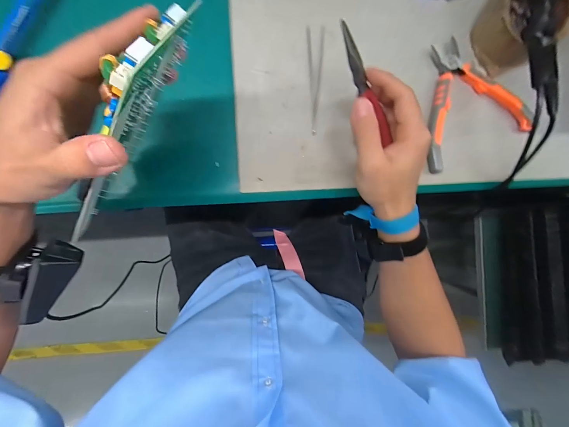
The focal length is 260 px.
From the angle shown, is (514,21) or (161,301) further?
(161,301)

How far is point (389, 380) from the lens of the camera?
288mm

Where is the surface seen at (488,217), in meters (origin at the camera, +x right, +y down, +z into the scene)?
(0.499, 0.009, 0.646)

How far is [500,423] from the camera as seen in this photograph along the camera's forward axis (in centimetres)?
24.0

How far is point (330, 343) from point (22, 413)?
0.298 meters

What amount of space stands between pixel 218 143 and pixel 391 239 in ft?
0.765

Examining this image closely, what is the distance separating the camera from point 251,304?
15.16 inches

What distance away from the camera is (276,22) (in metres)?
0.311

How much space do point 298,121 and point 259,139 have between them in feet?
0.170

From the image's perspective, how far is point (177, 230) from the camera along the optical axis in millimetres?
526

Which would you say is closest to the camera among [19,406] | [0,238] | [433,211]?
[0,238]

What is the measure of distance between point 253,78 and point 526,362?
80.4 centimetres

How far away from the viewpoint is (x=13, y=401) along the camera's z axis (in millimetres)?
218

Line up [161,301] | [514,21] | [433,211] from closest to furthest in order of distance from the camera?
[514,21]
[161,301]
[433,211]

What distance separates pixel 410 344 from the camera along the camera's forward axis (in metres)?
0.352

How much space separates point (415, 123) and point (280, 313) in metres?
0.286

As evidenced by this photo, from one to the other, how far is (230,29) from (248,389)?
1.298 feet

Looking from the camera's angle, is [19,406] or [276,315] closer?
[19,406]

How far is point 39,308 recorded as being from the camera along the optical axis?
225 millimetres

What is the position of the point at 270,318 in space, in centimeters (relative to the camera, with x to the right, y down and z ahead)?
(-1.9, 14.3, 35.8)

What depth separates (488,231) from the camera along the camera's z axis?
2.099 feet

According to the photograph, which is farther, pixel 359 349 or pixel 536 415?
pixel 536 415

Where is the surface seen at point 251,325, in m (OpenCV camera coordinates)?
(-0.044, 0.147, 0.347)
